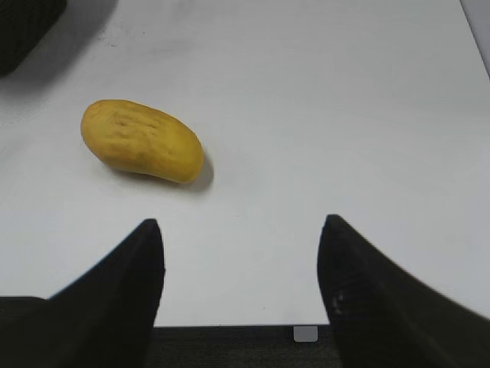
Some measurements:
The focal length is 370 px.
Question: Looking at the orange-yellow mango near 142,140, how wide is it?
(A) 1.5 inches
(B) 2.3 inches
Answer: B

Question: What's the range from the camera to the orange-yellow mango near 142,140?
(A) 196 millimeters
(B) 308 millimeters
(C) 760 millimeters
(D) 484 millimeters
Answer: B

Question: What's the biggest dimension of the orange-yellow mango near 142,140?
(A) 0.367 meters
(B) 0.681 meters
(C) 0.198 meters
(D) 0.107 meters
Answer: D

